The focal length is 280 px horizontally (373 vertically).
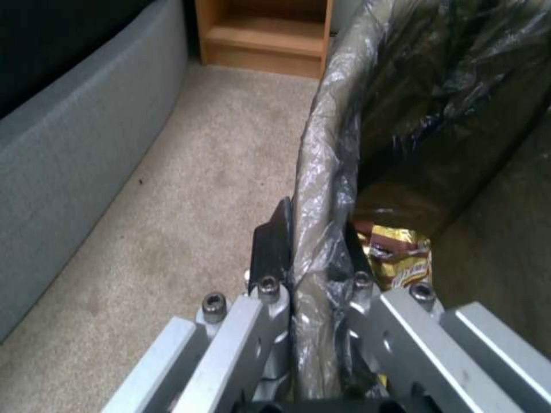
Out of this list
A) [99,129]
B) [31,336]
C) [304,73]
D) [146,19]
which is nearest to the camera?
[31,336]

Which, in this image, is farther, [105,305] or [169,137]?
[169,137]

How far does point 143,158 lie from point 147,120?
0.214 feet

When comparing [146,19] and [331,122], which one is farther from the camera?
[146,19]

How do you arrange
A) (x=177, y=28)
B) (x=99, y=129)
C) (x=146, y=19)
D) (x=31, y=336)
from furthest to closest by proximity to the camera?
(x=177, y=28)
(x=146, y=19)
(x=99, y=129)
(x=31, y=336)

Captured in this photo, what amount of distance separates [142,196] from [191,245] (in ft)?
0.50

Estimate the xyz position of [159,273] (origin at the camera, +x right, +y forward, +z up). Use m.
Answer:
(-0.193, 0.473, -0.083)

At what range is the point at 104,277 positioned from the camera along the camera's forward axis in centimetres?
46.4

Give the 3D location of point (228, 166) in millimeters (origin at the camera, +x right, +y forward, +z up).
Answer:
(-106, 643, 72)

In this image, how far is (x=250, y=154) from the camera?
67.1 cm

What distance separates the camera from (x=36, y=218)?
0.40 m

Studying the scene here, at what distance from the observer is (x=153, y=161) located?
642 millimetres

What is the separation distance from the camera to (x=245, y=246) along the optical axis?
1.681 feet

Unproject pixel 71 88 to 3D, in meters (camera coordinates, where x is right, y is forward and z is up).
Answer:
(-0.316, 0.434, 0.139)

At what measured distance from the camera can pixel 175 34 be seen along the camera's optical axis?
2.408 ft

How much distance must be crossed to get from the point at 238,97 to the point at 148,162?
0.30m

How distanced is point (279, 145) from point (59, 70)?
1.416 feet

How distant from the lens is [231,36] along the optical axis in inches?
35.21

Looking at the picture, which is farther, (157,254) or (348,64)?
(157,254)

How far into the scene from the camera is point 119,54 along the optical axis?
1.718 feet

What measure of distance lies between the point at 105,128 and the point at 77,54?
0.10 metres

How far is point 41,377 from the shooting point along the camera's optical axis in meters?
0.37

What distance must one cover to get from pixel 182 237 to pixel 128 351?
0.17m
